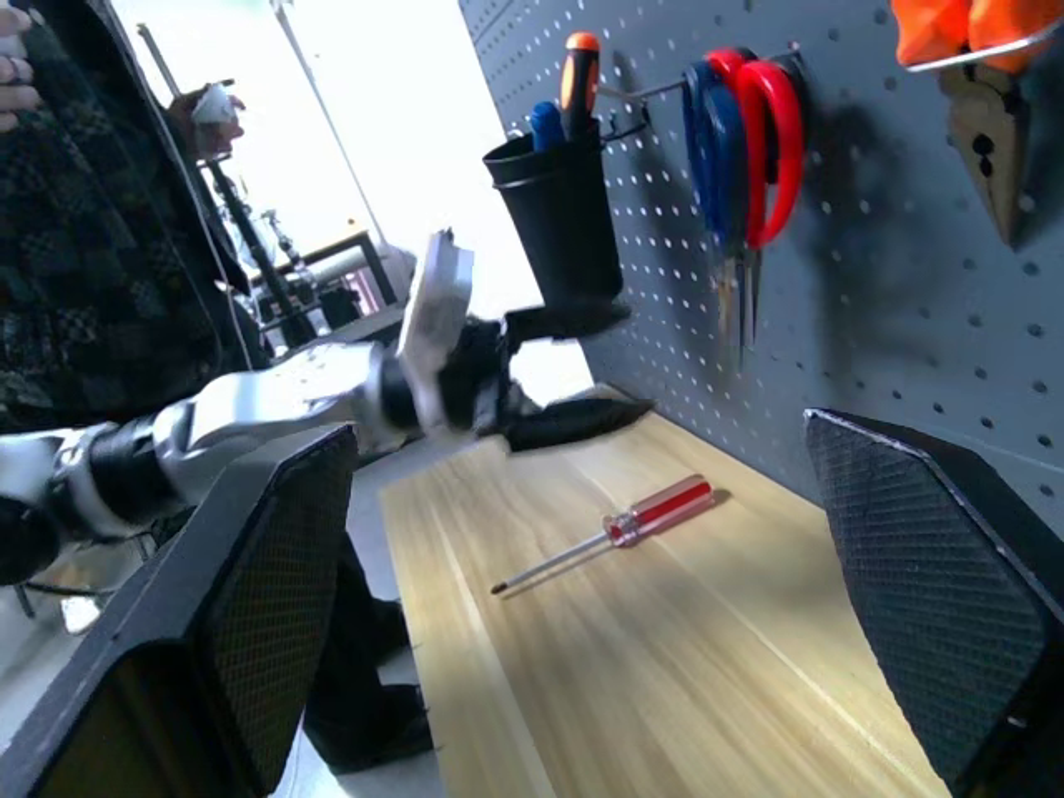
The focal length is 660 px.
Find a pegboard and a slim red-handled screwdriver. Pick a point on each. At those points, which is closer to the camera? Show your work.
Pegboard: pixel (903, 316), depth ≈ 29.4 cm
Slim red-handled screwdriver: pixel (689, 497), depth ≈ 48.8 cm
Comparison: 29.4 < 48.8
Closer to the camera: pegboard
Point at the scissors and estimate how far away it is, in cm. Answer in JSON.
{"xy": [715, 132], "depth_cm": 29.1}
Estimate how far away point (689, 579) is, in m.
0.419
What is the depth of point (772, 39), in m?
0.288
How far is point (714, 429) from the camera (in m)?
0.541
